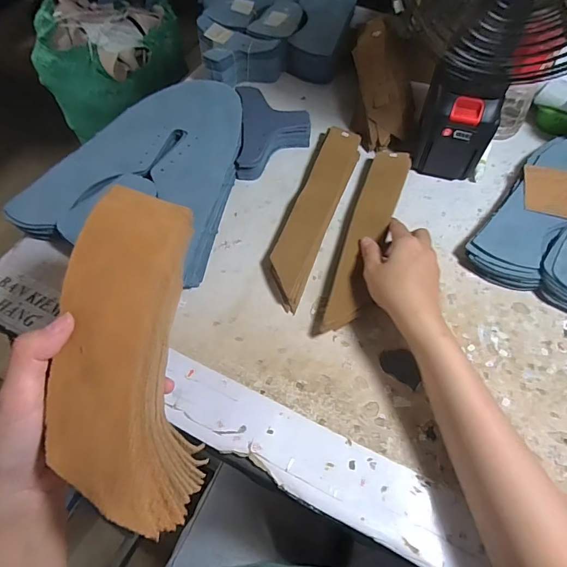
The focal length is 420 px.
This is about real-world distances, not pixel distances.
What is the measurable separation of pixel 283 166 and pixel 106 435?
1.300 feet

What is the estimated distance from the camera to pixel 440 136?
46.0cm

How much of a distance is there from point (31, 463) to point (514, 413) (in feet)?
1.23

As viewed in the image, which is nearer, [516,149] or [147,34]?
[516,149]

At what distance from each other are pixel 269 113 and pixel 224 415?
14.64 inches

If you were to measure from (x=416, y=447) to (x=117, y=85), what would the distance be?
1.02 metres

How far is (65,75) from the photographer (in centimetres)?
101.8

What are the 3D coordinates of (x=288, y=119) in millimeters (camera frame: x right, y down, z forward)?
(6, -207, 526)

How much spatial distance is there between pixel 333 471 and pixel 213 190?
1.022 ft

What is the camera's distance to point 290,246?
433mm

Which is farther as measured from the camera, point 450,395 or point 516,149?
point 516,149

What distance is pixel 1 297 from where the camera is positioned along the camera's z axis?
0.43m

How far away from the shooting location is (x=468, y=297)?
0.43 m

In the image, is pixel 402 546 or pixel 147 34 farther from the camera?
pixel 147 34

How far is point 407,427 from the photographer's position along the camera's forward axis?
364 millimetres

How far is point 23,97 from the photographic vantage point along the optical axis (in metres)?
1.97

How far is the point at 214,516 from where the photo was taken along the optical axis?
0.51 metres

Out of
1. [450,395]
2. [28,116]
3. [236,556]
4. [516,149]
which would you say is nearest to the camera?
[450,395]

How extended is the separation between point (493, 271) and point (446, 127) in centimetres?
16.3

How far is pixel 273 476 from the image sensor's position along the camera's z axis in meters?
0.34

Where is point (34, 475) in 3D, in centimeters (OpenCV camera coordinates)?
(-13.9, 10.7, 23.3)

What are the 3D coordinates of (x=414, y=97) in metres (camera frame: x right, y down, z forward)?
(0.163, -0.233, 0.521)

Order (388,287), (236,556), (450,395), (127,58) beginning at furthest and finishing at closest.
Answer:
(127,58) > (236,556) > (388,287) > (450,395)
